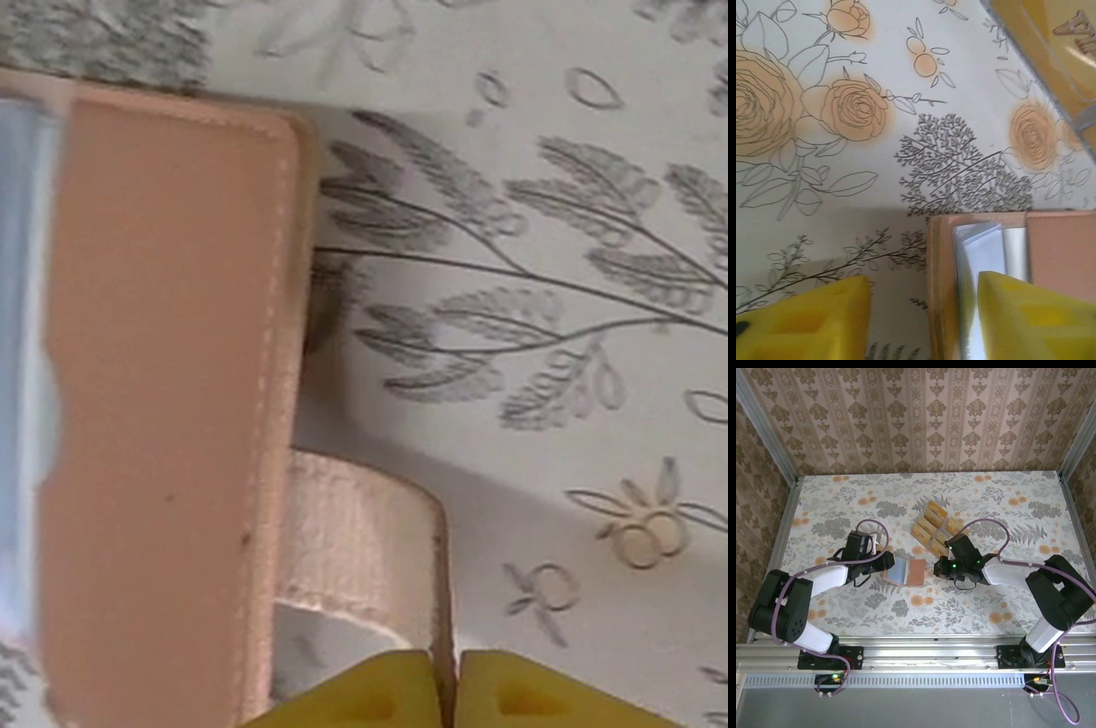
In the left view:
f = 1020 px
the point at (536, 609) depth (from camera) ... 12.3 cm.
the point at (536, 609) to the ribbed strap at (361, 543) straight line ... 2.3 cm.
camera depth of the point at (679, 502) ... 10.9 cm.
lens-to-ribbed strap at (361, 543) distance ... 13.0 cm.
